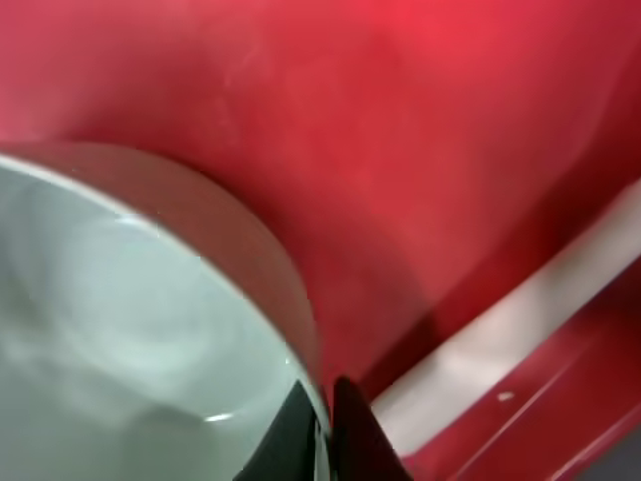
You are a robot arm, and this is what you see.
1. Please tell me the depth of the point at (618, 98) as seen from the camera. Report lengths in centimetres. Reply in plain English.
From the viewpoint of this photo, the point at (618, 98) is 8.7 cm away.
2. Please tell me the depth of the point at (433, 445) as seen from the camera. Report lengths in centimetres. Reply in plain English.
From the viewpoint of this photo, the point at (433, 445) is 13.2 cm away.
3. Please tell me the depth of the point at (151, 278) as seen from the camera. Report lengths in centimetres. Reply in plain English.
From the viewpoint of this photo, the point at (151, 278) is 11.2 cm away.
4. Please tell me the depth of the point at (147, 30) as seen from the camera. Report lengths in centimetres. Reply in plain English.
From the viewpoint of this photo, the point at (147, 30) is 9.0 cm away.
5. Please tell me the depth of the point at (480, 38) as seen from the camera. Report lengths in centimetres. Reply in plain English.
From the viewpoint of this photo, the point at (480, 38) is 8.5 cm away.
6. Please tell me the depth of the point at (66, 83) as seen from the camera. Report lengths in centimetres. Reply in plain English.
From the viewpoint of this photo, the point at (66, 83) is 9.6 cm away.
